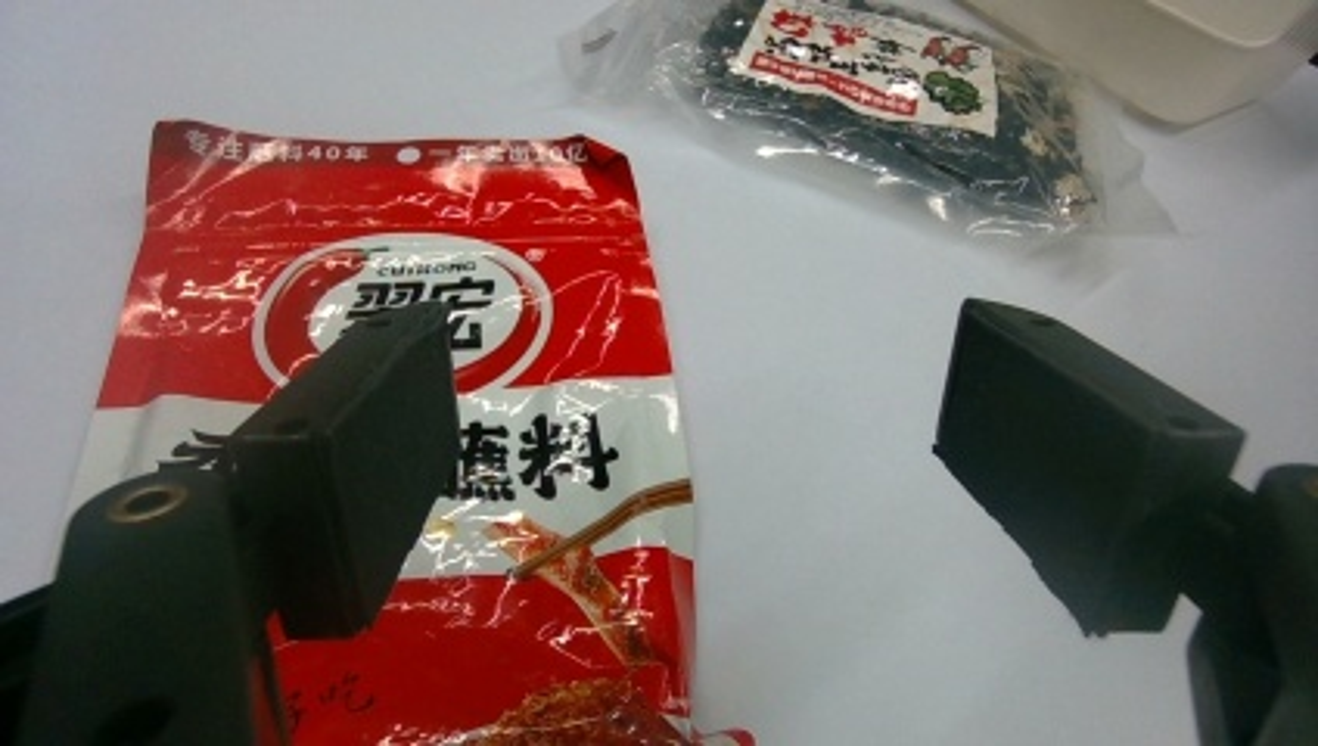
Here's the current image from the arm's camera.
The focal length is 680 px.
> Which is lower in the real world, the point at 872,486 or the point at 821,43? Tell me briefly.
Of the point at 872,486 and the point at 821,43, the point at 872,486 is lower.
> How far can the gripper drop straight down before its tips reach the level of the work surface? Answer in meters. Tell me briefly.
The tool tip's height over the work surface is 0.091 metres.
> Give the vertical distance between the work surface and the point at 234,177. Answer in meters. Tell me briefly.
Relative to the work surface, the height of the point at 234,177 is 0.017 metres.
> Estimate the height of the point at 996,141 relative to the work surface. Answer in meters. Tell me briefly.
Measured up from the work surface, the point at 996,141 is at 0.026 metres.
